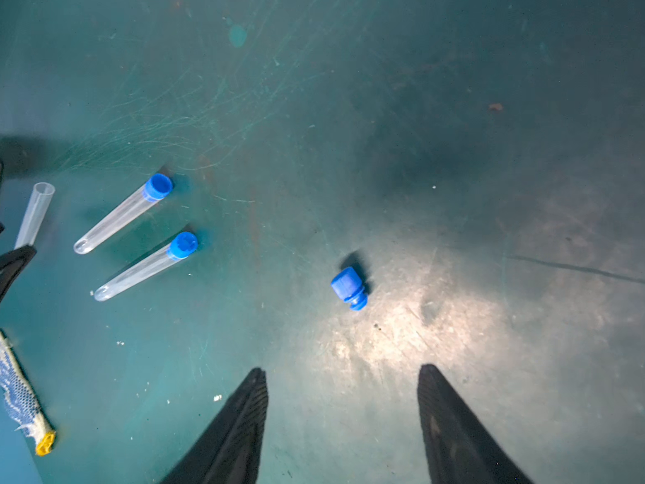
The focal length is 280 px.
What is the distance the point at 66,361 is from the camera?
1.286 ft

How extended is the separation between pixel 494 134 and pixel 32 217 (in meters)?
0.459

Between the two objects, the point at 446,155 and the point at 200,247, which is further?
the point at 200,247

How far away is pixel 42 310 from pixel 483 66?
0.544m

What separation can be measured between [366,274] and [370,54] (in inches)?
4.17

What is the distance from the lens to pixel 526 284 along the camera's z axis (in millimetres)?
123

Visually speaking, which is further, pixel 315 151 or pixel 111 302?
pixel 111 302

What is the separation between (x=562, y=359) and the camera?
123 millimetres

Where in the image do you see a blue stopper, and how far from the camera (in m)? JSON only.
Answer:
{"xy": [158, 187], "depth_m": 0.213}

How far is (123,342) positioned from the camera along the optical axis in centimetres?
30.7

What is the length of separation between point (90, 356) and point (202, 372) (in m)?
0.198

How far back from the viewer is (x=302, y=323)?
18.9 centimetres

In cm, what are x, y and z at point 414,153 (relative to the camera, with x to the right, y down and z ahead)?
(4.5, -4.1, 13.2)

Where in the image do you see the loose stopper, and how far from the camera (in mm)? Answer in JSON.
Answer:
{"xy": [349, 288], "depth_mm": 151}

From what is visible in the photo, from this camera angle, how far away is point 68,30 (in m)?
0.237

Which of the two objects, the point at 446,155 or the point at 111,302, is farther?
the point at 111,302

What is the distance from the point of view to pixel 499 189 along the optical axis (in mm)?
119

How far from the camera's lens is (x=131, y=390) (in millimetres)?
322

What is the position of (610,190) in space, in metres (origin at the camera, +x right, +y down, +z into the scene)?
(0.112, -0.018, 0.102)
